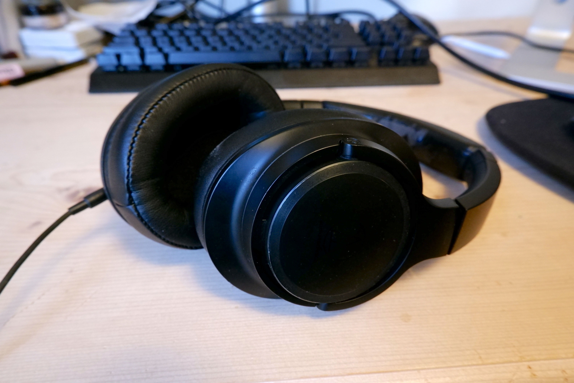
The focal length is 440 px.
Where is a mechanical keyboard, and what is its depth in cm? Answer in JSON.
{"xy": [270, 53], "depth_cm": 40.1}
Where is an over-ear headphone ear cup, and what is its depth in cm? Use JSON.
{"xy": [177, 145], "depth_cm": 23.6}
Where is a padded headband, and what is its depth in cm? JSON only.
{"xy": [441, 161], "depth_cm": 29.0}
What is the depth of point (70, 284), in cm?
22.6
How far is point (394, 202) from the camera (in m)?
0.203
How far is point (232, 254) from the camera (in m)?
0.209
